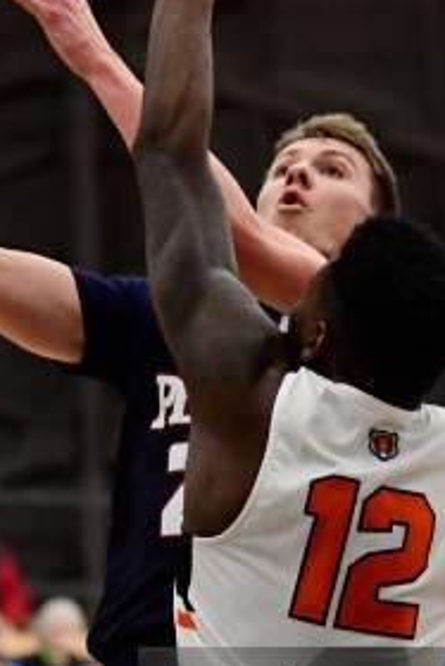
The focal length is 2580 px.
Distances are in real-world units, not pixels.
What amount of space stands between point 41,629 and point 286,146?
9182 millimetres

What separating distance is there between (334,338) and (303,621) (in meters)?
0.49

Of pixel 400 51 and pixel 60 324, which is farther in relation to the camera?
pixel 400 51

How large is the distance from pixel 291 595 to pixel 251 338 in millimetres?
440

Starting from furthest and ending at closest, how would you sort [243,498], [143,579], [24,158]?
[24,158], [143,579], [243,498]

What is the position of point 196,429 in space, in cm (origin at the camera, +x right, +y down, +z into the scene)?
(-4, 16, 438)

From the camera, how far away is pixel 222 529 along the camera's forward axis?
434 centimetres

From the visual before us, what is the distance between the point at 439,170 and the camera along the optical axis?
21.0 meters

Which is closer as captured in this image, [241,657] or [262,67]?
[241,657]

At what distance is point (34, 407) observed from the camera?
20.2 metres

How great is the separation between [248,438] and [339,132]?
5.32 ft

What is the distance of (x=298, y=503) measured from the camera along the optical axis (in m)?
4.28

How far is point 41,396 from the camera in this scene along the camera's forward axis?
799 inches

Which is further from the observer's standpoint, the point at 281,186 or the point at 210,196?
the point at 281,186

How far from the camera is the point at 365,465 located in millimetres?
4340

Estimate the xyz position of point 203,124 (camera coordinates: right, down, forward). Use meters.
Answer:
(-0.03, -0.37, 4.56)

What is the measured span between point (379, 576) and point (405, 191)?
654 inches

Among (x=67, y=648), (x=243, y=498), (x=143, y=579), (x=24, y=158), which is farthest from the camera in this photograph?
(x=24, y=158)

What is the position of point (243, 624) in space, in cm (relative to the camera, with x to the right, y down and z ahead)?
(4, 49, 436)

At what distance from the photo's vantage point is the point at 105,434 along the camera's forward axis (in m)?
20.0

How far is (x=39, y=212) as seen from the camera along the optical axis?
20617mm

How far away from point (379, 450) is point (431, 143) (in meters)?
16.7

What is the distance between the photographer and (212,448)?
14.2 ft
